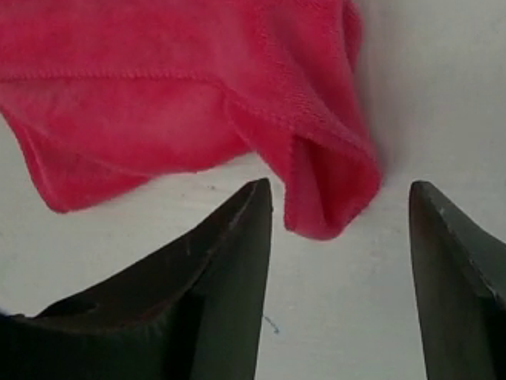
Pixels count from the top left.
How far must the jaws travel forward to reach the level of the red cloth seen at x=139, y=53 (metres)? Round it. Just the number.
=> 0.12
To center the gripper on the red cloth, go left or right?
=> left
